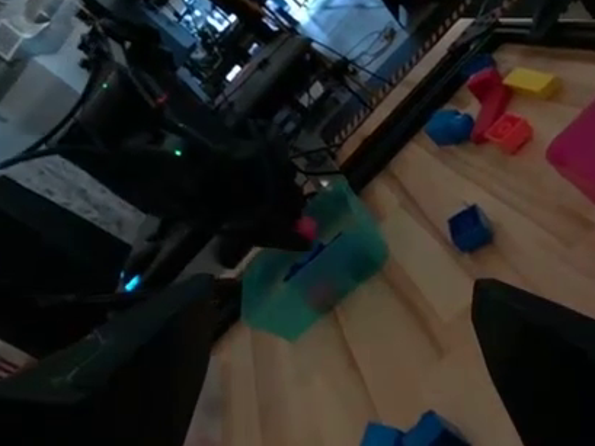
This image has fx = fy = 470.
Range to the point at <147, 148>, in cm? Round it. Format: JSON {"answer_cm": 42}
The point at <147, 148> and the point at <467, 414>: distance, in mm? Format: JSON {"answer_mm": 339}
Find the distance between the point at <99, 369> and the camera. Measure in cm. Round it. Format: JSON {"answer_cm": 6}
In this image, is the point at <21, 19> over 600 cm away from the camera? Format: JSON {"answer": false}
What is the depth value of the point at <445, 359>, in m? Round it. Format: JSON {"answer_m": 0.38}
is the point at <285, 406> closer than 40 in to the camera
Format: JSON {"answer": true}
